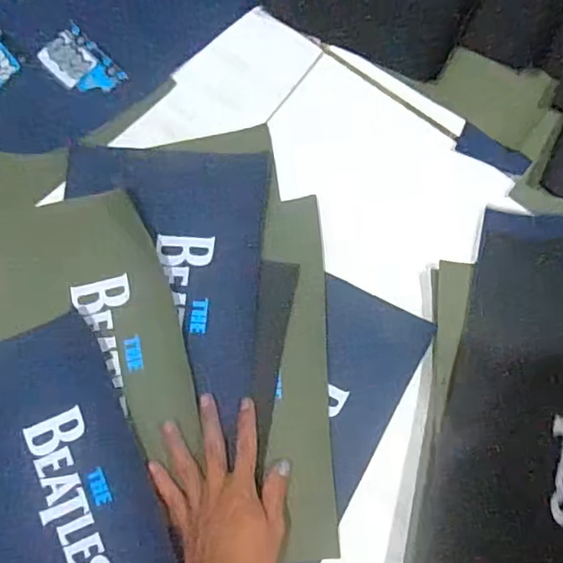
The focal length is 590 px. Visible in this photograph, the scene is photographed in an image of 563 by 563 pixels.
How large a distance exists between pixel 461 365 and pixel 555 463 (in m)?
0.112

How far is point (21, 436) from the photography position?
55.4cm

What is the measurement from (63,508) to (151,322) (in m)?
0.188

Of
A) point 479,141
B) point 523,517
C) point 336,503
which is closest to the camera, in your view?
point 523,517

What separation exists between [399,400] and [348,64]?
33.7 centimetres

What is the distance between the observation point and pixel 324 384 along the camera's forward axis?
1.725 ft

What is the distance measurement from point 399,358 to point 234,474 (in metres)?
0.179

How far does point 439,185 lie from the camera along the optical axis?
1.851 ft

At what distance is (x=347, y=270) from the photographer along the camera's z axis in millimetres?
548

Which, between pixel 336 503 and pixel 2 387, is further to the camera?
pixel 2 387

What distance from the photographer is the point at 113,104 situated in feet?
2.068

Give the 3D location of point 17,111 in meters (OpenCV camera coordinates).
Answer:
(-0.269, -0.169, 0.649)

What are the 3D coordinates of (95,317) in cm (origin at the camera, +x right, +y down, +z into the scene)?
(-17.5, 3.8, 57.2)

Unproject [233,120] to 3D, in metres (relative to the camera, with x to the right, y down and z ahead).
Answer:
(-0.045, -0.153, 0.602)

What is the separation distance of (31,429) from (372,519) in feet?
1.066

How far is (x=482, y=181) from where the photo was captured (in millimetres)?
555

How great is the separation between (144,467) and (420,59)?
18.56 inches

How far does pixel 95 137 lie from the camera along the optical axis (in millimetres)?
621

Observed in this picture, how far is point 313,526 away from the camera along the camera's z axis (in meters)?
0.496

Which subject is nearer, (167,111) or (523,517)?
(523,517)

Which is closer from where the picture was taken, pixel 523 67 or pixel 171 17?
pixel 523 67

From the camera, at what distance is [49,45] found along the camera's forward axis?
0.663m

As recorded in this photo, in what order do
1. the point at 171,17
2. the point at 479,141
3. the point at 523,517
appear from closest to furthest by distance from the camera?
the point at 523,517
the point at 479,141
the point at 171,17
